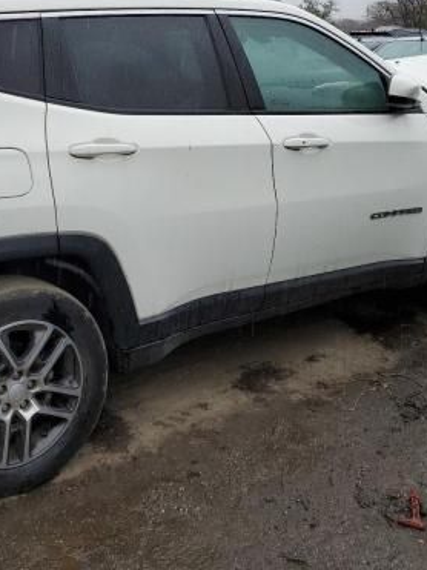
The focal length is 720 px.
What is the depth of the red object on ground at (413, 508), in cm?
251.1
